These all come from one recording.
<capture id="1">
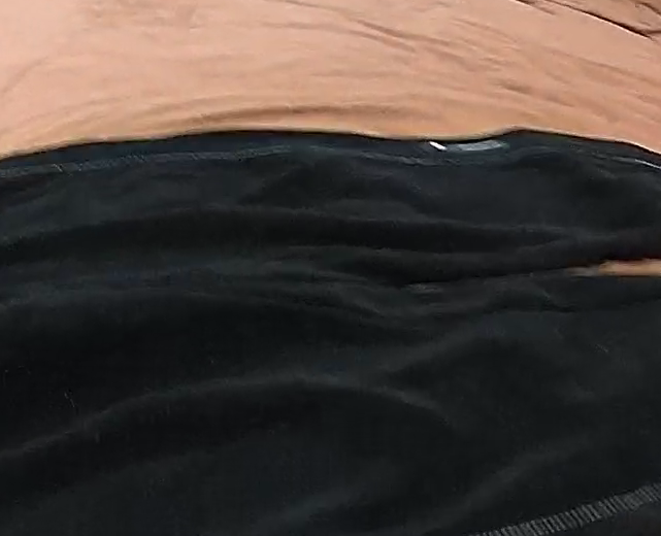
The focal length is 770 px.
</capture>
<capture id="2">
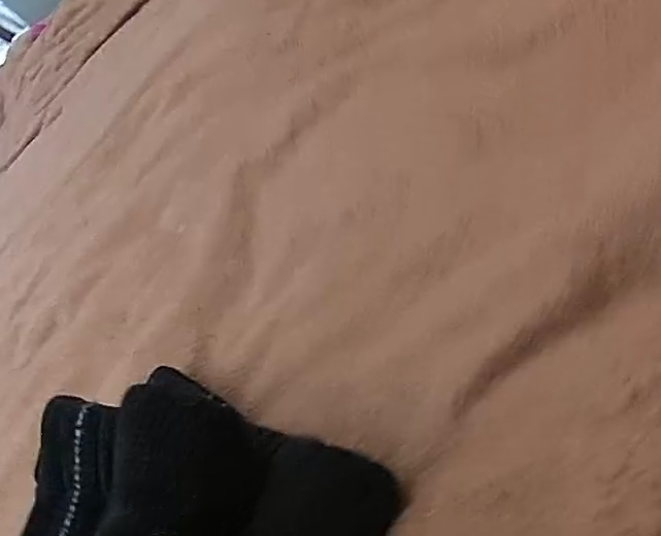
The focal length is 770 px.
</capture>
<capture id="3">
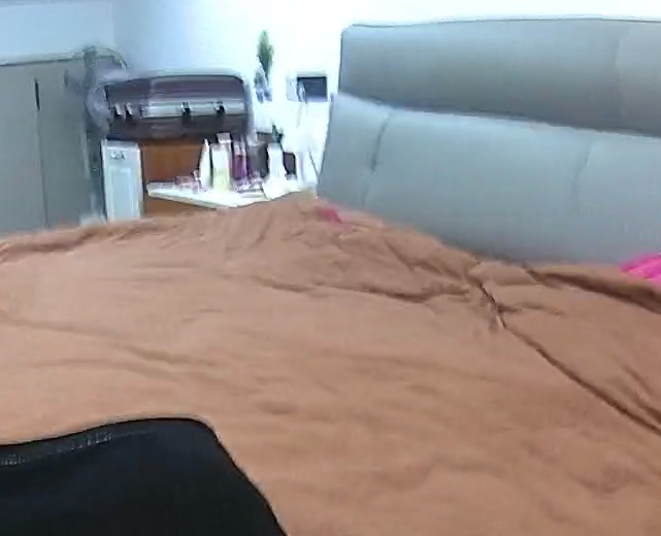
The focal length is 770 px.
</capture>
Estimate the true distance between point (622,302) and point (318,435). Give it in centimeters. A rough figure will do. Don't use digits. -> Fifty-four centimetres.
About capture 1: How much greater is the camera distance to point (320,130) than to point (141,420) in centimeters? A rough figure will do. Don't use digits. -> Thirty centimetres.
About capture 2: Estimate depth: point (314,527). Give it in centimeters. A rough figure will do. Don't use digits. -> Twelve centimetres.
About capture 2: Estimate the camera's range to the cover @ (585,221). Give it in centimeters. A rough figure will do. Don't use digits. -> Fourteen centimetres.
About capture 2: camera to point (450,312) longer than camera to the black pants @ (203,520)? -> Yes.
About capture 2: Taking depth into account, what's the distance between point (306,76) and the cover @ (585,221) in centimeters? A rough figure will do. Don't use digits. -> Sixteen centimetres.
